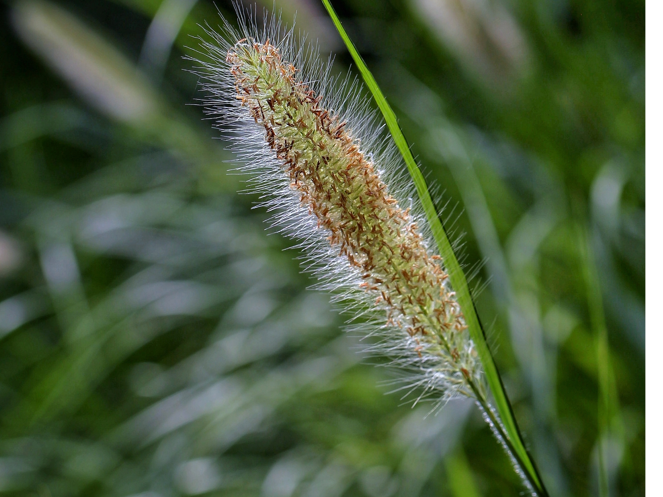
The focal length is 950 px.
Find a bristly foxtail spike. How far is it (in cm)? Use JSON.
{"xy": [339, 196], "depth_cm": 18.1}
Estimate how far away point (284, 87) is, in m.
0.18
